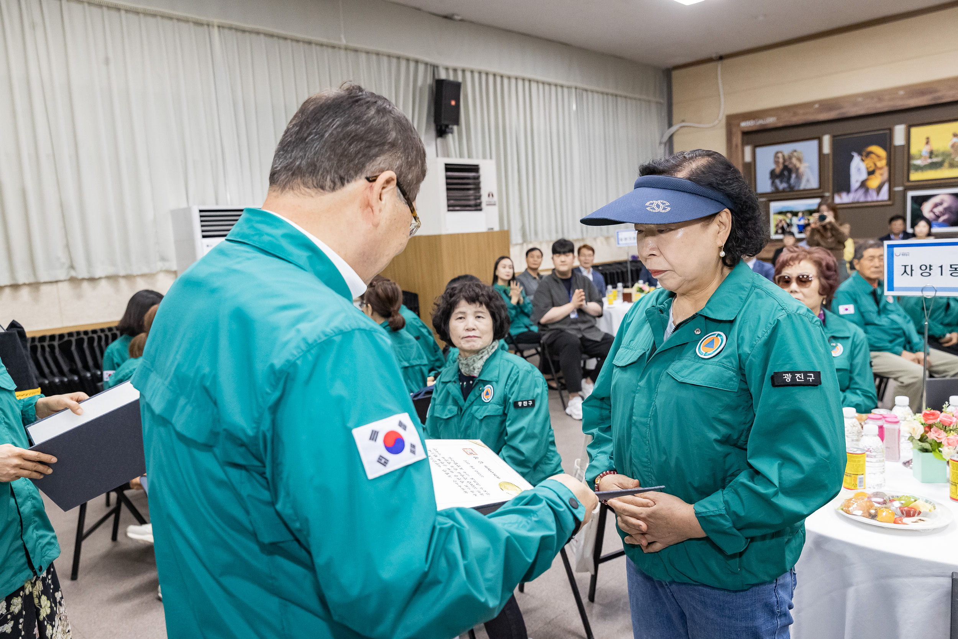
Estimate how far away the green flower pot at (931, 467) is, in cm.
193.9
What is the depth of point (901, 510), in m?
1.696
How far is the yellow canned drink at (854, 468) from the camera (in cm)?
190.8
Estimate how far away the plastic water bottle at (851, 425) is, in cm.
211.3
